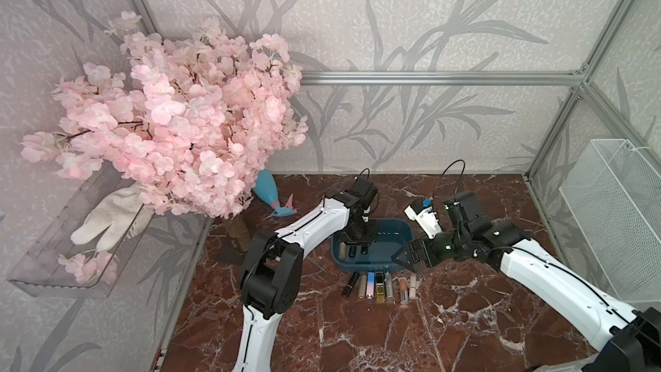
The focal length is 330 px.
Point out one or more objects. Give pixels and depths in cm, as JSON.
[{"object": "silver grey lipstick tube", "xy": [388, 279], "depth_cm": 94.4}, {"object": "beige slim lipstick tube", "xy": [362, 285], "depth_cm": 93.7}, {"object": "pink cherry blossom tree crown", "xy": [197, 144], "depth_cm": 64.9}, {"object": "brown artificial tree trunk", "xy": [236, 227], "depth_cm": 91.9}, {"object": "pink clear lip gloss", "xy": [403, 282], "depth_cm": 94.2}, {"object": "blue pink lipstick tube", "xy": [370, 276], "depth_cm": 94.8}]
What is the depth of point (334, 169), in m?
1.267
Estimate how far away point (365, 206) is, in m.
0.813
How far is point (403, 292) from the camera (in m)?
0.919
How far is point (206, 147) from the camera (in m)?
0.640
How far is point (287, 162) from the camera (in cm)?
124.2
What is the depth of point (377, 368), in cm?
80.9
